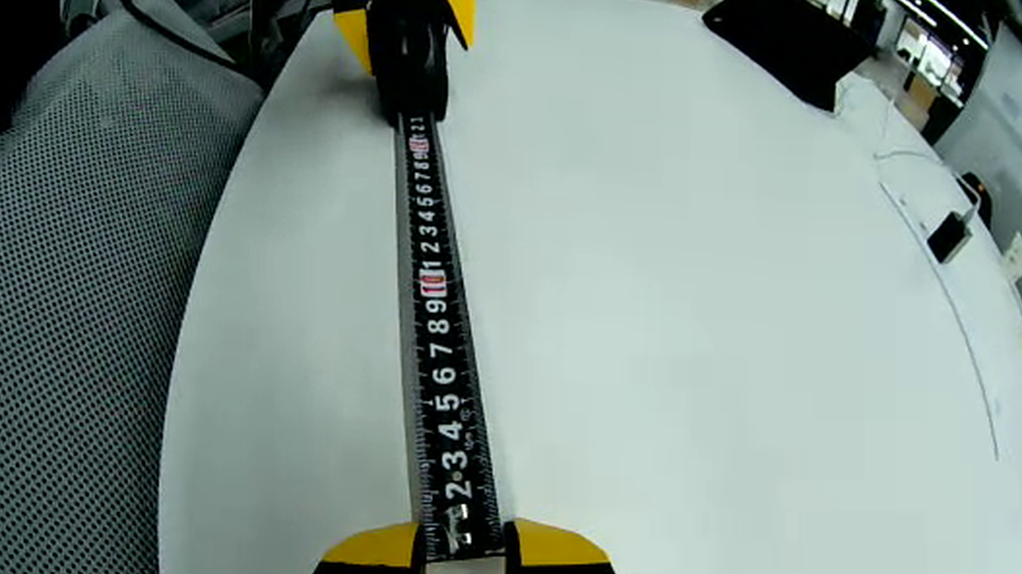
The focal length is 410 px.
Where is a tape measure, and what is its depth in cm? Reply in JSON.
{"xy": [458, 514], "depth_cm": 11.9}
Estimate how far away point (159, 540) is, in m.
0.118
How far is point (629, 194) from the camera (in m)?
0.202
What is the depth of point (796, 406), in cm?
14.1
